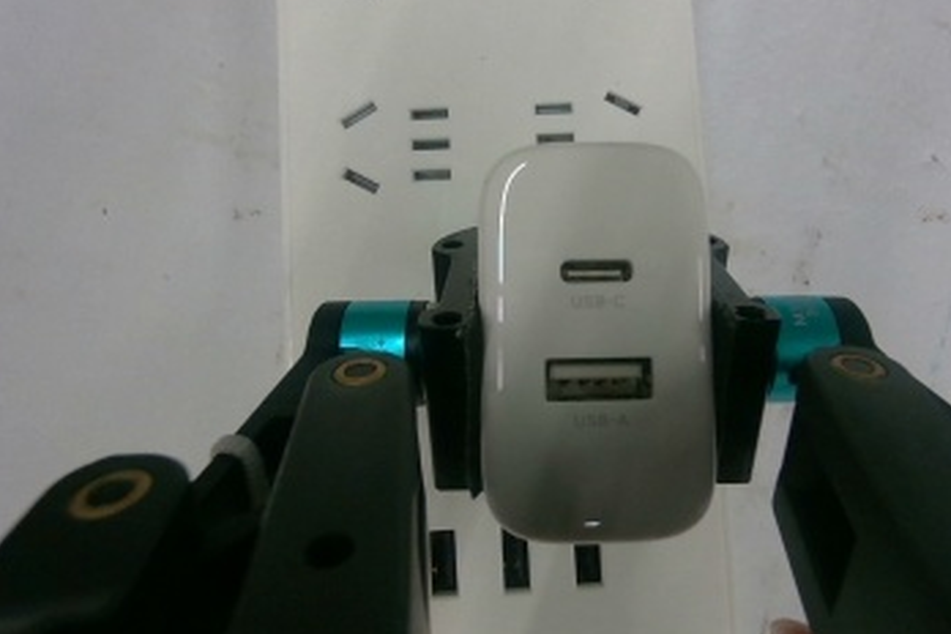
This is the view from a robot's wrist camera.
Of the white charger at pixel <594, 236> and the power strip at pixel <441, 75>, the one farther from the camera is the power strip.
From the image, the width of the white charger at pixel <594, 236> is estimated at 3 cm.
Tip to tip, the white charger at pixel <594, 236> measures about 6 cm.
